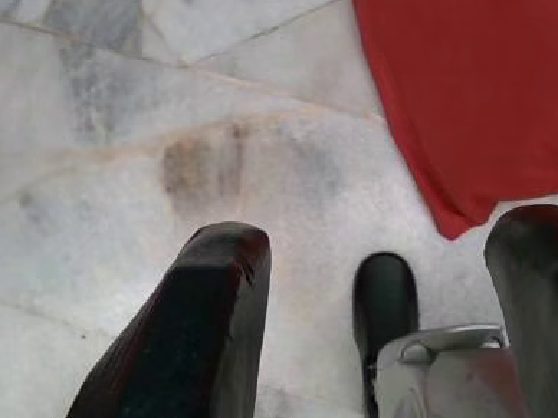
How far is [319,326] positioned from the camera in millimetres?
633

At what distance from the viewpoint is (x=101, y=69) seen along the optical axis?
68.4 cm

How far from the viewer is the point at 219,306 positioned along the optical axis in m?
0.069

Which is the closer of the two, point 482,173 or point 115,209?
point 482,173

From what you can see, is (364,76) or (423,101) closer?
(423,101)

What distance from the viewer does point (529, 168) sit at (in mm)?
457

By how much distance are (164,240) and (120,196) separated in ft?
0.235

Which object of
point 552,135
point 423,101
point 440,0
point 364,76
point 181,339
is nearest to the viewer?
point 181,339

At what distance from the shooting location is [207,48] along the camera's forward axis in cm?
66.4

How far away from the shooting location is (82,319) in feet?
2.211

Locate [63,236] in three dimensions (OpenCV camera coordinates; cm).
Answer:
(-24.0, 3.1, 68.1)

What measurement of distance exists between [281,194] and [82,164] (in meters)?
0.228

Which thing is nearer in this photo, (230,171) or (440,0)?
(440,0)

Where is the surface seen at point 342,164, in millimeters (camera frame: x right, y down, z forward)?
(70, -49, 635)

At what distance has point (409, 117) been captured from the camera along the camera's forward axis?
58.0 centimetres

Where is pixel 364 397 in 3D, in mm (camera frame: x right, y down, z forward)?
(91, 201, 612)

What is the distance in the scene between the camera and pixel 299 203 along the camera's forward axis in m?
0.641

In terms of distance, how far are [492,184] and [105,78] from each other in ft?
1.455

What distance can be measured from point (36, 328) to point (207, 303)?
0.677 meters

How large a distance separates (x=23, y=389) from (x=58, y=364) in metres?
0.049

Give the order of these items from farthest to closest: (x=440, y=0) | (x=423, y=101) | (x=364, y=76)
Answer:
1. (x=364, y=76)
2. (x=423, y=101)
3. (x=440, y=0)

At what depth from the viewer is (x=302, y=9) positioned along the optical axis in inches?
25.52

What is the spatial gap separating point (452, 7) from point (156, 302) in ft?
1.489
